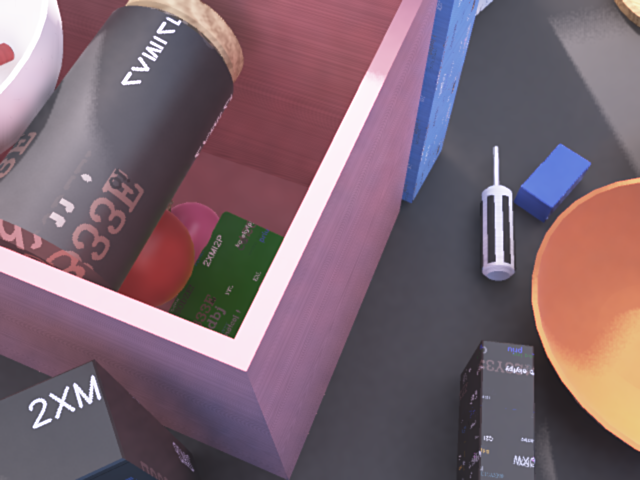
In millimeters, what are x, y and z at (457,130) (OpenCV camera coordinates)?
(107, -85, 505)

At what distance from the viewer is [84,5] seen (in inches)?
15.69

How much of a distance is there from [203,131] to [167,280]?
0.275 feet

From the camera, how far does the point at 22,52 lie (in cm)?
35.1

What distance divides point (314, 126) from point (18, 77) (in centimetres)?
18.4

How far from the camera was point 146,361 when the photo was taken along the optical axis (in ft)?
0.789

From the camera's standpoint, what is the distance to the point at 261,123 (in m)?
0.431

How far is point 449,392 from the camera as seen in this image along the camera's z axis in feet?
1.338

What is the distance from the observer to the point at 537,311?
14.86 inches

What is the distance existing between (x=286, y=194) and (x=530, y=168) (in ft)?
0.605

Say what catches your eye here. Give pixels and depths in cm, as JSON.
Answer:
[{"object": "jar", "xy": [118, 139], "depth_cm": 28.5}, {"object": "card", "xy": [227, 275], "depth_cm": 41.0}]

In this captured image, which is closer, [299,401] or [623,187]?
[299,401]

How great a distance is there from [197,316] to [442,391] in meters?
0.161

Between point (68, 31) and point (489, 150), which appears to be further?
point (489, 150)

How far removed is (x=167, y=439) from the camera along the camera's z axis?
32.0cm

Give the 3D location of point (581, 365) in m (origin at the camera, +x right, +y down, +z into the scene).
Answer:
(0.163, 0.078, 0.404)

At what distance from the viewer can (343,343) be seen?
415mm

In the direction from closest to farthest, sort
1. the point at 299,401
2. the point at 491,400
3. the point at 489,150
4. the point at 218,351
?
1. the point at 218,351
2. the point at 299,401
3. the point at 491,400
4. the point at 489,150
